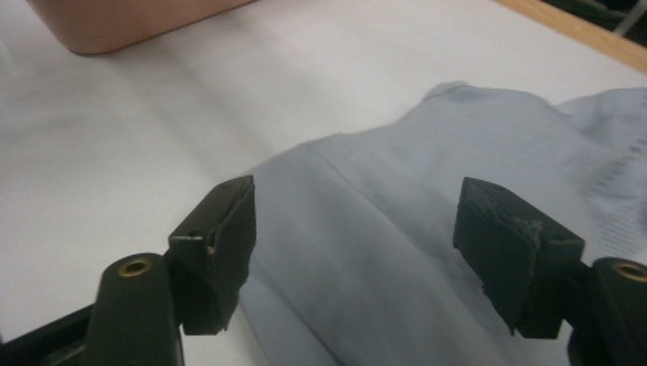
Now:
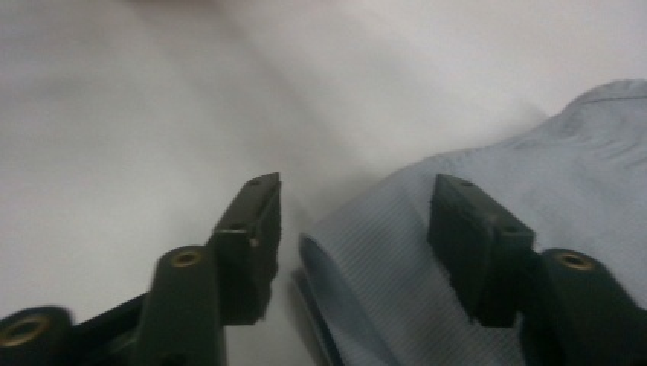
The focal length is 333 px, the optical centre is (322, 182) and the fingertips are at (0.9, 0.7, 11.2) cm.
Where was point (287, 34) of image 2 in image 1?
[228, 73]
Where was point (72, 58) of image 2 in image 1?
[69, 103]
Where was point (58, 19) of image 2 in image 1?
[60, 77]
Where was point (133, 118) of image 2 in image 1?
[114, 141]
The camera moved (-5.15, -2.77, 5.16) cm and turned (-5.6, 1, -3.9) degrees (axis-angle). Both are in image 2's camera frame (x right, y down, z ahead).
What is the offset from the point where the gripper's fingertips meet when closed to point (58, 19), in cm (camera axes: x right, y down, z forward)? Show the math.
In image 1: (60, 77)
Lens distortion: small, but the parallax is too slight for a reliable depth
Estimated depth ≈ 17.1 cm
Right of the camera ≈ -13.7 cm
Down from the camera ≈ -8.5 cm
From the fingertips = (right, down, depth) - fingertips = (-13.7, -8.5, 17.1) - (0.9, 0.7, 11.2) = (-14.6, -9.2, 5.9) cm
Between the fingers? no
